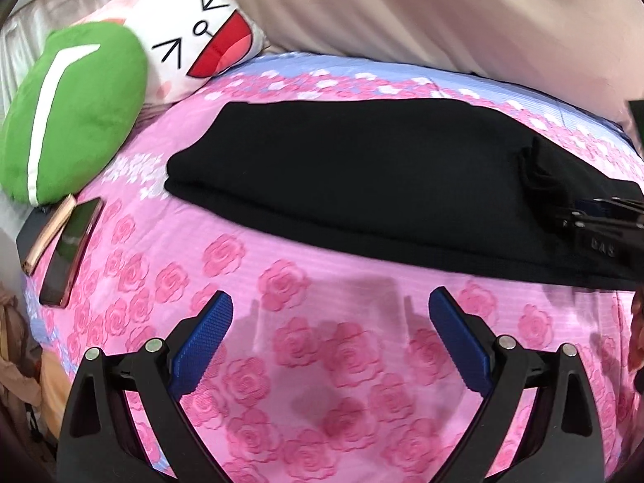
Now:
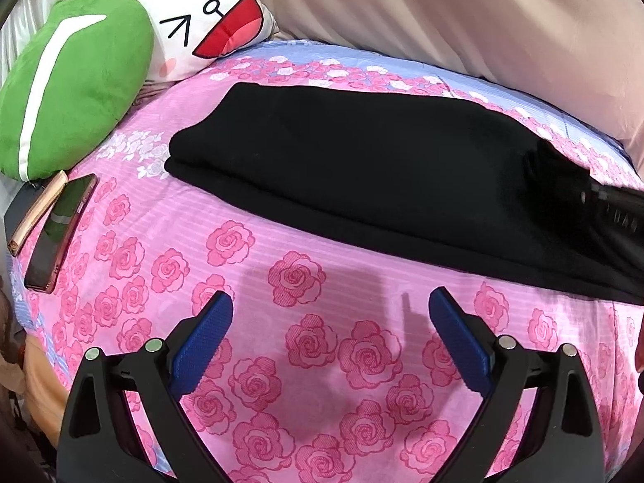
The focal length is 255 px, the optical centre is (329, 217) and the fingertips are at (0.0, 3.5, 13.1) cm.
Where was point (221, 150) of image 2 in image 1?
[212, 170]
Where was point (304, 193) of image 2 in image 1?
[289, 205]
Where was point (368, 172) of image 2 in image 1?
[352, 181]
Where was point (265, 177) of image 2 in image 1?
[253, 192]
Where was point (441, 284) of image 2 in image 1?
[436, 285]
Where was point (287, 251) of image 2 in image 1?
[275, 260]
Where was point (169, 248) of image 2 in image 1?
[170, 262]
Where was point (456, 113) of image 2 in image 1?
[445, 114]
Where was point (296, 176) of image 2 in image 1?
[282, 190]
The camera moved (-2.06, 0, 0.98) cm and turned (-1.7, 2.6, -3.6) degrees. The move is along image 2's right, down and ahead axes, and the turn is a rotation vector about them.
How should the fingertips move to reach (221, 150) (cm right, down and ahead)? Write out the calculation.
Match in image 1: (212, 170)
Lens distortion: too large to triangulate
Depth ≈ 19.3 cm
Right of the camera ≈ -9.0 cm
Down from the camera ≈ -5.6 cm
From the fingertips = (right, down, depth) − fingertips = (-9.0, -5.6, 19.3) − (0.0, 3.5, 13.1) = (-9.0, -9.1, 6.2) cm
Would closing now pinch that exact spot? no
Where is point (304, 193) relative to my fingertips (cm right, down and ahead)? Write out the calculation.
Match in image 1: (289, 205)
Lens distortion: small
With the camera's turn undone = (289, 205) rotated by (1.7, -2.6, 3.6) degrees = (278, 194)
Disparity in x = 278 − 304 = -26 px
Pixels from centre = 278 − 329 = -51 px
Depth = (focal length × move right − pixels from centre × move ahead) ÷ disparity = (255 × (-2.06) − (-51) × 0.98) ÷ (-26) = (-525.3 − (-49.98)) ÷ (-26) = -475.32 ÷ (-26) = 18.3 cm
Right of the camera = (x − centre x) × depth ÷ focal length = (304 − 329) × 18.3 ÷ 255 = -1.8 cm
Down from the camera = (y − centre y) × depth ÷ focal length = (193 − 217) × 18.3 ÷ 255 = -1.7 cm
From the fingertips = (right, down, depth) − fingertips = (-1.8, -1.7, 18.3) − (0.0, 3.5, 13.1) = (-1.8, -5.2, 5.2) cm
Would closing now pinch that exact spot? no
